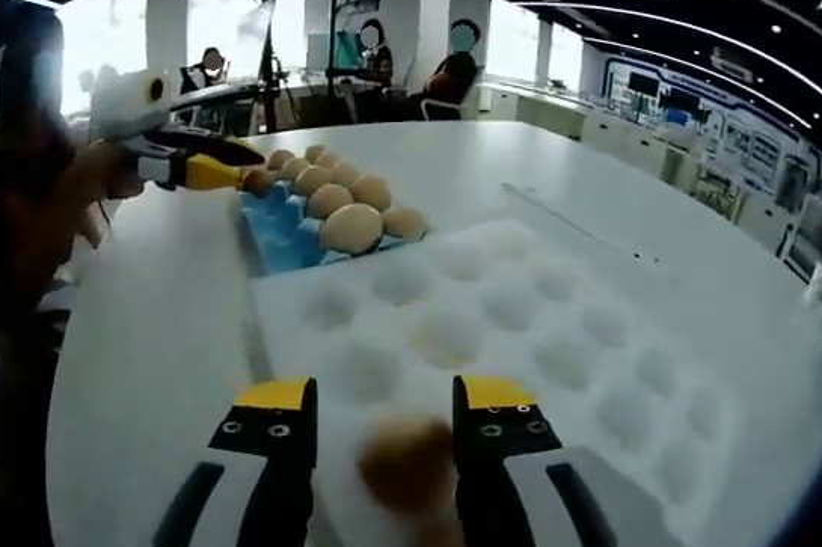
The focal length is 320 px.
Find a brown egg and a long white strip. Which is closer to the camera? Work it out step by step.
Brown egg: pixel (353, 229), depth ≈ 24.5 cm
Long white strip: pixel (625, 45), depth ≈ 492.1 cm
Comparison: 24.5 < 492.1
Answer: brown egg
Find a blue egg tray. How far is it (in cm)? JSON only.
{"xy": [282, 232], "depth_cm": 27.0}
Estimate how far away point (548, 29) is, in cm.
529.1
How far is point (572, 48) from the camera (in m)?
5.627
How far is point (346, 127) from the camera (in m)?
0.777
